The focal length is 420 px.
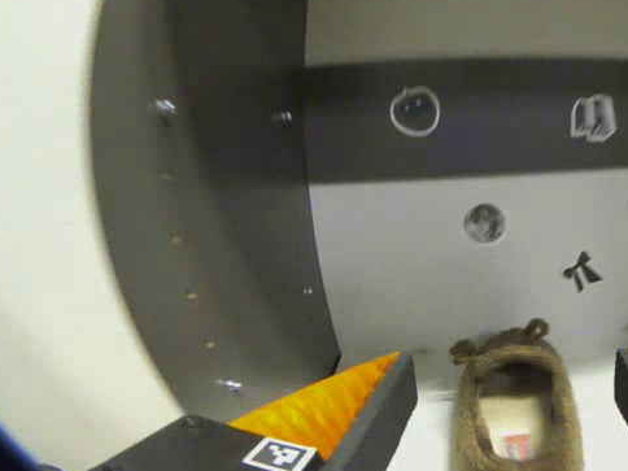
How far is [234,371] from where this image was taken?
0.235 meters

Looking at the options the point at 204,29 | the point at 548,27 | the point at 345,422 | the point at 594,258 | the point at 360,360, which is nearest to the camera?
the point at 345,422

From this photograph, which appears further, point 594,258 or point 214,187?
point 594,258

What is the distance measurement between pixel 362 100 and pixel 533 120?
158mm

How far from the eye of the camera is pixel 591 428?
0.795 ft

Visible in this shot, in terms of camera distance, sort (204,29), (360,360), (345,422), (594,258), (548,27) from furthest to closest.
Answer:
(360,360), (594,258), (548,27), (204,29), (345,422)

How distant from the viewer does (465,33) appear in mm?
310

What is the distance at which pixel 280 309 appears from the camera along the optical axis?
0.314m

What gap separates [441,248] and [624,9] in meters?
0.323

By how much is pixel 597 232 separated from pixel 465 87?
0.667 ft

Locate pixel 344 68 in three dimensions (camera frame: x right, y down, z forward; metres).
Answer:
(0.019, -0.170, 0.354)

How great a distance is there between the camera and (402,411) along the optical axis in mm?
142

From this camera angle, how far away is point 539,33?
0.942 ft

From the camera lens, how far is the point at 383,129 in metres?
0.358

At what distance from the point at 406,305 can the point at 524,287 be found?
11.8 cm

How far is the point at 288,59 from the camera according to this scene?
329 millimetres

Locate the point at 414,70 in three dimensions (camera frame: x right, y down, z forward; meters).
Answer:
(0.081, -0.165, 0.334)

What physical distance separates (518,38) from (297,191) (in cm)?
25.3

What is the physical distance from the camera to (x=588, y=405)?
0.268 meters

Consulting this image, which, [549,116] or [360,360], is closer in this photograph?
[549,116]

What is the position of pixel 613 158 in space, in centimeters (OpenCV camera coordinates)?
(26.8, -7.5, 29.7)

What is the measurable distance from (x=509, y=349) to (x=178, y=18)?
300 mm
